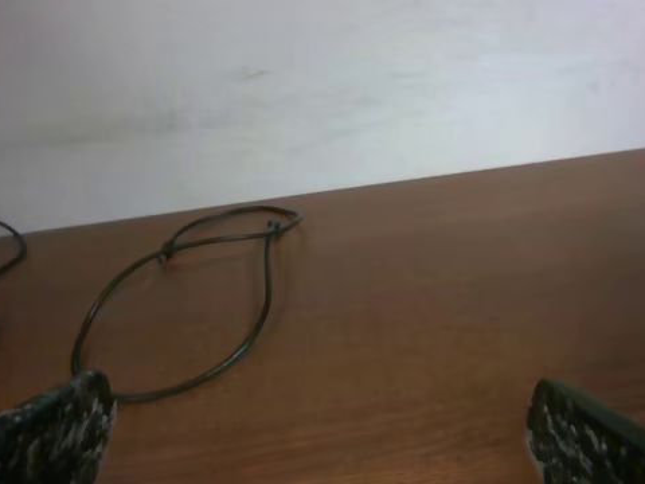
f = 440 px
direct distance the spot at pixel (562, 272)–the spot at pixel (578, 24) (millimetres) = 347
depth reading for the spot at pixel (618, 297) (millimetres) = 359
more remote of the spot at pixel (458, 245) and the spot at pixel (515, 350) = spot at pixel (458, 245)
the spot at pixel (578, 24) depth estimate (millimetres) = 540
